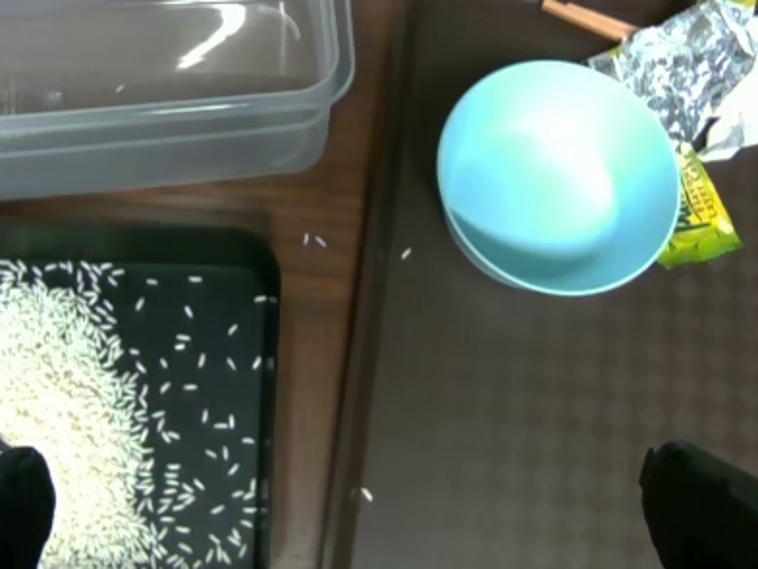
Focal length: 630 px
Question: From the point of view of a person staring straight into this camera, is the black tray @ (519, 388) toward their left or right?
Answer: left

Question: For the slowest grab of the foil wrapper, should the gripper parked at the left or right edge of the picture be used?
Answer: left

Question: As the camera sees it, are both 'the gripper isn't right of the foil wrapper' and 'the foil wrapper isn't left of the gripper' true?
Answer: yes

